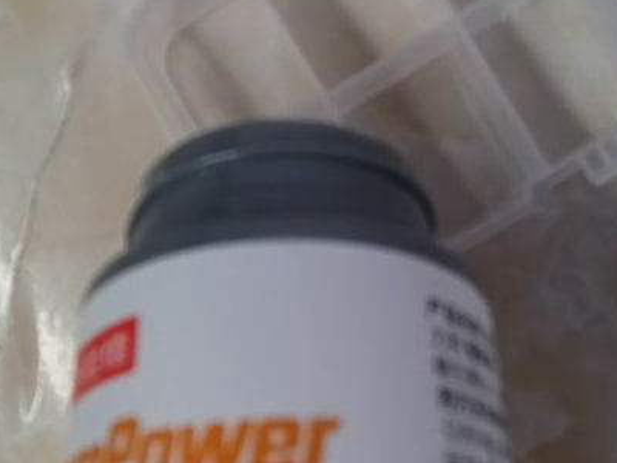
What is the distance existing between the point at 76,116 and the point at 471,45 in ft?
0.26

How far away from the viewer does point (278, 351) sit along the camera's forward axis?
0.07m

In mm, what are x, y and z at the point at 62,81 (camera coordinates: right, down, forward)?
(-50, -31, 154)

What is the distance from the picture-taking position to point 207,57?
0.15 meters

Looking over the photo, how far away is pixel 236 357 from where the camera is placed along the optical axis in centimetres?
7.1

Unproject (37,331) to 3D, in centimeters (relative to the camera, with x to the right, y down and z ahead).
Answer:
(-5.5, 2.0, 15.4)

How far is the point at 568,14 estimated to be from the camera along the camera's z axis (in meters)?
0.14

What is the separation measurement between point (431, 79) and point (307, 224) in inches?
2.93

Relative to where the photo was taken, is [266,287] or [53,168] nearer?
[266,287]

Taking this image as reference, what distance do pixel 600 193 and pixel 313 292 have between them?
85mm

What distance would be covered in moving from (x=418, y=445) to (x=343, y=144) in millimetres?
39

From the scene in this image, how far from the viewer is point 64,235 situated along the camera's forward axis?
6.05 inches

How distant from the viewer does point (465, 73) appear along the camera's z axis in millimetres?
144

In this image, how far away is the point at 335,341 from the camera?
0.07 meters

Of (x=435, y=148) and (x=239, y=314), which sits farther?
(x=435, y=148)

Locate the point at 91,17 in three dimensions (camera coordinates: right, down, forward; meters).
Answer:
(-0.044, -0.043, 0.153)

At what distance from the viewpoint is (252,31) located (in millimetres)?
149

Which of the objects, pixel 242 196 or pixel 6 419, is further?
pixel 6 419

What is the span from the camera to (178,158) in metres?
0.10
